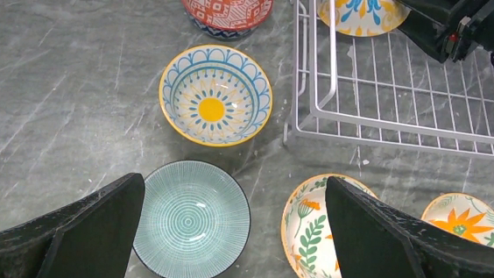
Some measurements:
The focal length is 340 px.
With respect to the rack at [366, 90], is the teal bowl at [195, 219] on the right or the left as seen in the photo?
Answer:
left
Image-space vertical direction of the teal bowl at [195, 219] relative to the rack at [366, 90]: up or down?
Answer:
down
Moving forward 20 in, would the gripper's fingertips stop short of the rack at [366, 90]? Return a boolean.
Answer:
False
Quick check: if the gripper pushes 8 in straight ahead, do the fingertips go beyond the teal bowl at [195, 219]? Return a boolean.
Answer:
True
